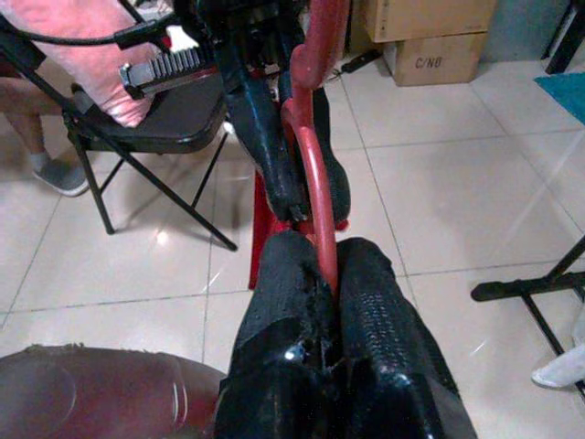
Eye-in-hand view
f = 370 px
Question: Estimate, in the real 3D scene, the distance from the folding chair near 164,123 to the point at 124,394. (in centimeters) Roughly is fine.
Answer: 68

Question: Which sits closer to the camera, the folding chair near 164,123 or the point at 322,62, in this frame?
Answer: point at 322,62

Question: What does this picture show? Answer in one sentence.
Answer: A black gripper holds a curved red bar in a room with a white tiled floor, with a black folding chair holding a pink cushion on the left and brown boxes in the background.

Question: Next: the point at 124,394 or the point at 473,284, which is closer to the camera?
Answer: point at 124,394

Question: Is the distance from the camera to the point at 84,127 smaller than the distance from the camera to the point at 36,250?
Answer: Yes.

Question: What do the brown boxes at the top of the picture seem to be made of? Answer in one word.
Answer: Cardboard

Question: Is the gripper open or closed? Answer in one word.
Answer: Closed

